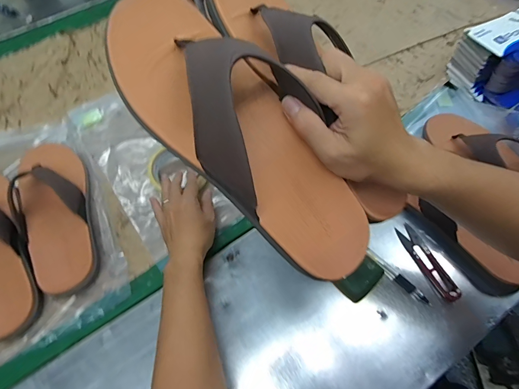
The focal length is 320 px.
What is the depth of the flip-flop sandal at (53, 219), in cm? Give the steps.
Edges: (41, 144), (62, 294)
Actual span ≈ 23.7 cm
Span in the image = √((62 - 41)² + (294 - 144)²) = 151 px
Depth = focal length · actual span / span in the image = 320 · 23.7 / 151 = 50.2 cm
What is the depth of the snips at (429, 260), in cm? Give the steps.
Edges: (404, 225), (459, 299)
Actual span ≈ 13.2 cm
Span in the image = √((459 - 404)² + (299 - 225)²) = 92 px
Depth = focal length · actual span / span in the image = 320 · 13.2 / 92 = 45.9 cm
